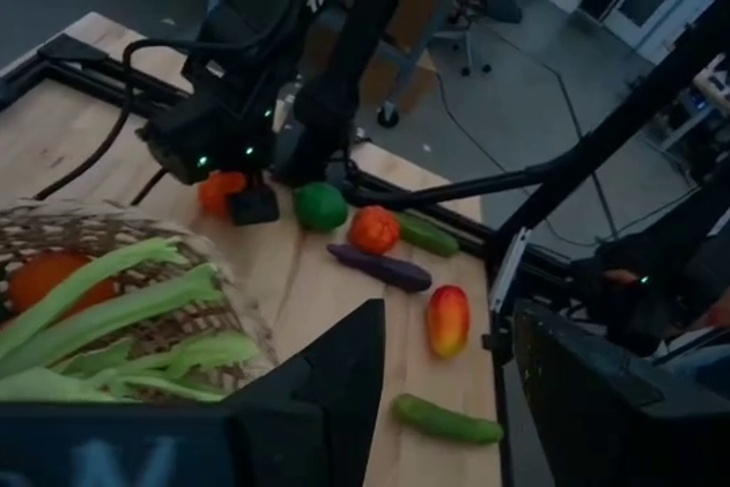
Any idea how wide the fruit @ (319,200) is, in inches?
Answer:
2.9
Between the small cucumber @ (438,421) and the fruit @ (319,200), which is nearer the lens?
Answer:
small cucumber
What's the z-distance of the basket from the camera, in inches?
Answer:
12.9
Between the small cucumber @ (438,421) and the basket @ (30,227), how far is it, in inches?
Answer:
17.5
